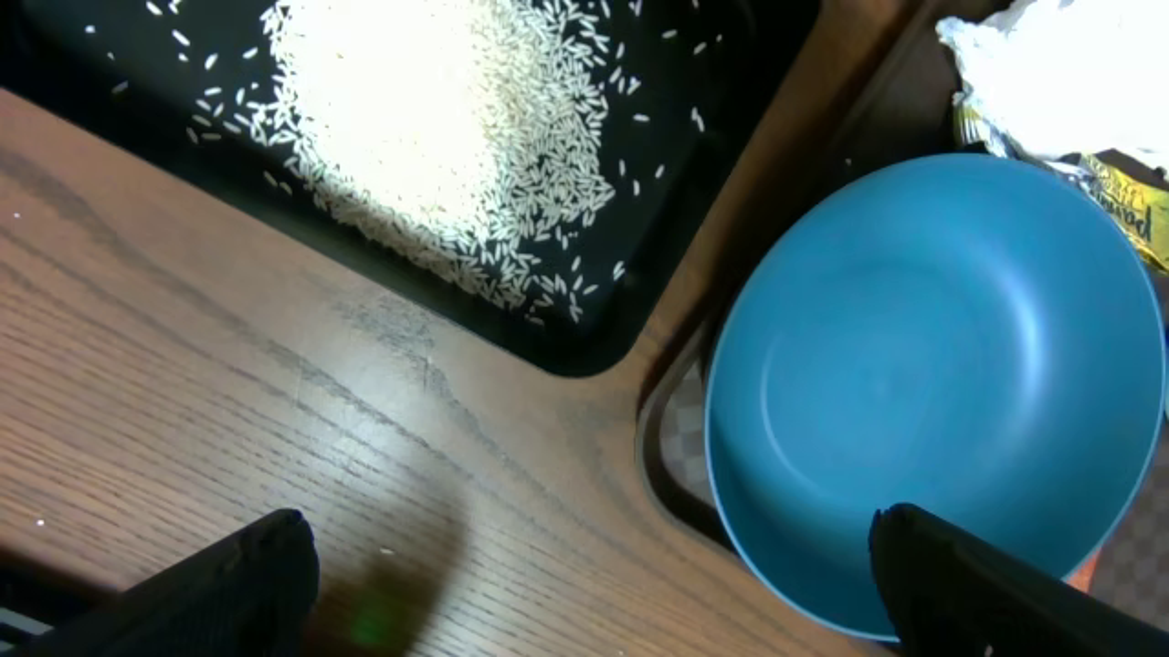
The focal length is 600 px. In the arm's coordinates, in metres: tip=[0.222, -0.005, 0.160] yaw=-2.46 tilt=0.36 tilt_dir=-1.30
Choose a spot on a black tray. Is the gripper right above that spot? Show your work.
Black tray: pixel (59, 70)
Going straight down, the gripper lands at: (531, 365)
Gap right in the picture: about -0.176 m
Gap up in the picture: about 0.113 m
Picture right, in the arm's axes = (cos(yaw), sin(yaw)) = (cos(-2.46), sin(-2.46)) = (-0.777, -0.630)
Picture up, in the arm's axes = (-sin(yaw), cos(yaw)) = (0.630, -0.777)
Move = gap right * picture right + gap up * picture up = -0.176 * (-0.777, -0.630) + 0.113 * (0.630, -0.777) = (0.208, 0.023) m
Target = tip + move = (0.222, -0.005) + (0.208, 0.023) = (0.430, 0.018) m
Length of the move = sqrt(0.208^2 + 0.023^2) = 0.209 m
Lined up (within 0.02 m)? 0.209 >= 0.02, so no
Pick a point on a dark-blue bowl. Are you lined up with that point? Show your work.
Dark-blue bowl: pixel (939, 367)
Going straight down, the gripper lands at: (531, 365)
Gap right in the picture: about 0.198 m
Gap up in the picture: about -0.007 m
Picture right, in the arm's axes = (cos(yaw), sin(yaw)) = (cos(-2.46), sin(-2.46)) = (-0.777, -0.630)
Picture up, in the arm's axes = (-sin(yaw), cos(yaw)) = (0.630, -0.777)
Move = gap right * picture right + gap up * picture up = 0.198 * (-0.777, -0.630) + (-0.007) * (0.630, -0.777) = (-0.158, -0.119) m
Target = tip + move = (0.222, -0.005) + (-0.158, -0.119) = (0.064, -0.124) m
Length of the move = sqrt((-0.158)^2 + (-0.119)^2) = 0.198 m
Lined up (within 0.02 m)? 0.198 >= 0.02, so no
